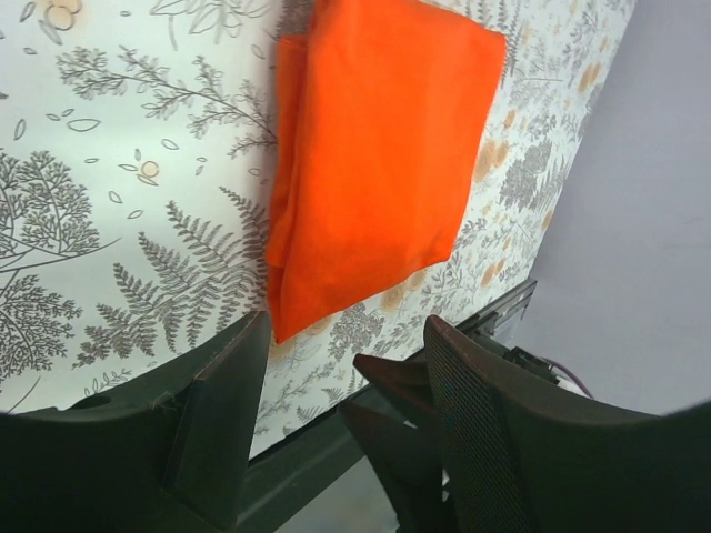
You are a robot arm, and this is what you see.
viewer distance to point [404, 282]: 43 centimetres
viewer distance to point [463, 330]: 65 centimetres
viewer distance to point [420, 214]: 32 centimetres
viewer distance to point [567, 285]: 83 centimetres
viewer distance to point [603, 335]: 82 centimetres
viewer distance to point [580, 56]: 54 centimetres
